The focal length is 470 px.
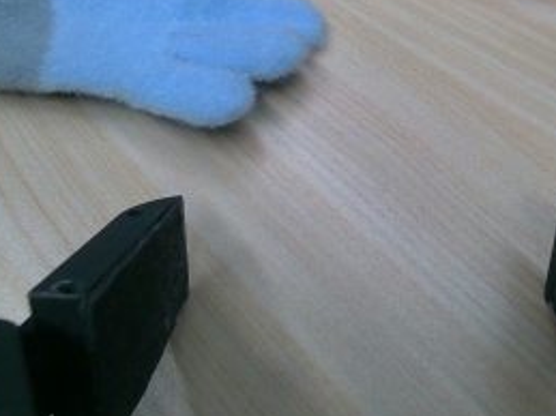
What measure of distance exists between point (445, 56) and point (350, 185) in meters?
0.053

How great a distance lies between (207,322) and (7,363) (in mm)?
52

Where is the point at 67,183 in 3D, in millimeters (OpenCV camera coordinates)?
(-53, -6, 123)

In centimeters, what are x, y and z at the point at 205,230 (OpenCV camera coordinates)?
(-1.7, 0.5, 11.4)

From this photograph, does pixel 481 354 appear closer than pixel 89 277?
No

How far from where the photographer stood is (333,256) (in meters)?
0.108

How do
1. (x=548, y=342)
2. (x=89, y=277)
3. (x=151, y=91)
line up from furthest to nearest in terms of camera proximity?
(x=151, y=91), (x=548, y=342), (x=89, y=277)

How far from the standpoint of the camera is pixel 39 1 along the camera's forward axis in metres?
0.136

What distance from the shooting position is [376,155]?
120 mm

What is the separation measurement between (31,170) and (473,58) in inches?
4.95

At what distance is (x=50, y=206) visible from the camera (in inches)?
4.74

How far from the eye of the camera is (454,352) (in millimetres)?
96

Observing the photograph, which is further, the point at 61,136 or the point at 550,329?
the point at 61,136

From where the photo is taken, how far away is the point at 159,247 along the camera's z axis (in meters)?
0.078

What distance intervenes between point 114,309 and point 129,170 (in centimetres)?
6.4

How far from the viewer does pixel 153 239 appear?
0.076 m

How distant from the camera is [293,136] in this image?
12.4 cm

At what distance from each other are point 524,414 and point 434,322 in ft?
0.079

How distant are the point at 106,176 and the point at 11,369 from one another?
7.5 cm

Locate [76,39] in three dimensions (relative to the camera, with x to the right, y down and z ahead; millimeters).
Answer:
(-54, -46, 130)

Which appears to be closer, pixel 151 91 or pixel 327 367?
pixel 327 367

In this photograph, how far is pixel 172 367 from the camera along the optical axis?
3.97 inches

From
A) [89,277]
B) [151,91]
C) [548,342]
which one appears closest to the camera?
[89,277]
